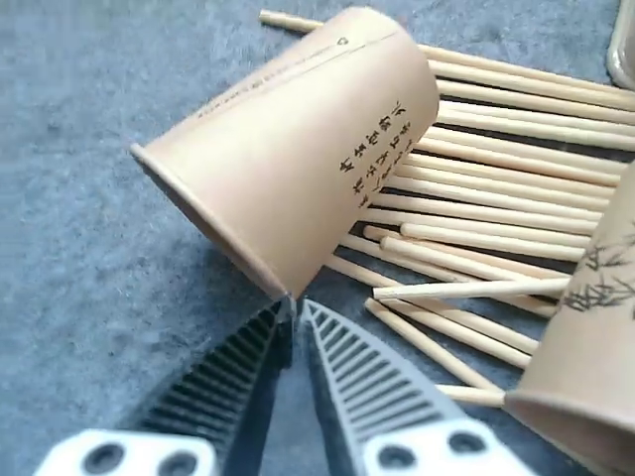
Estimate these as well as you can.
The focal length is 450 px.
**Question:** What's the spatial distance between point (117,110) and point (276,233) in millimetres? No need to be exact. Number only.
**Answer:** 141

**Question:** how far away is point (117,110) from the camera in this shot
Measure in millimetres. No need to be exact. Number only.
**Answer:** 220

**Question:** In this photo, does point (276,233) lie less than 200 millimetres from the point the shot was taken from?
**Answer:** yes

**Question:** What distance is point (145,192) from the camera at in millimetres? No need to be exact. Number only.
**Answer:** 205

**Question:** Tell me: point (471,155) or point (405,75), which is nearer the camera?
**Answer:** point (405,75)

